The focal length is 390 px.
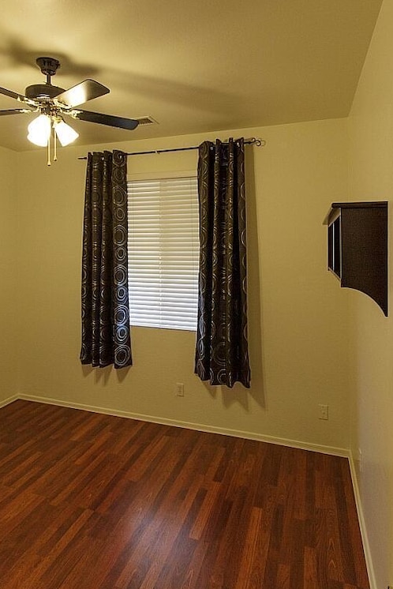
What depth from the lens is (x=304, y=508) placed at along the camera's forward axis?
2520 mm

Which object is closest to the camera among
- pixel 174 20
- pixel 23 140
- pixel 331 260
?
pixel 174 20

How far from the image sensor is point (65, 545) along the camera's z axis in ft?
6.99

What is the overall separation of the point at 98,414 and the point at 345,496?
7.55 feet

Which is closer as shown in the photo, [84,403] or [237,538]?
[237,538]

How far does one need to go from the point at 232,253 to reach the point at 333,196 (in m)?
0.89

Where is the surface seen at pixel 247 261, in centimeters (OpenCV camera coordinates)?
(42, -28, 331)

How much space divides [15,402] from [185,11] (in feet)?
12.7

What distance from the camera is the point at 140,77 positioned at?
227cm

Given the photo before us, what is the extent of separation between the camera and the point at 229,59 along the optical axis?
2.06 meters

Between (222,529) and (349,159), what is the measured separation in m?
2.61

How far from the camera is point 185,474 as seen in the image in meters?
2.88

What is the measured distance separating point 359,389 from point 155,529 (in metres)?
1.49

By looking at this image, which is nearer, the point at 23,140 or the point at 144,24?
the point at 144,24

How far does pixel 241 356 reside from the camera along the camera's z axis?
3.30 meters

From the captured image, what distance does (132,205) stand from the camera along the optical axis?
363cm

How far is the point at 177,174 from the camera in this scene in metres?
3.45

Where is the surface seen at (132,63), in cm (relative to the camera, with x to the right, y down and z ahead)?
(-35, -126, 209)

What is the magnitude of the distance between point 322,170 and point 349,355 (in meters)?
1.45

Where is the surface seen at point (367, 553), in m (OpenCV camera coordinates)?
(0.88, 1.34, 2.08)

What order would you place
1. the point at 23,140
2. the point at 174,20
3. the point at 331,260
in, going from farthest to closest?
the point at 23,140 > the point at 331,260 > the point at 174,20

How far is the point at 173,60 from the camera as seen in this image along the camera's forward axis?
6.79ft

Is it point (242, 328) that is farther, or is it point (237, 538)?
point (242, 328)
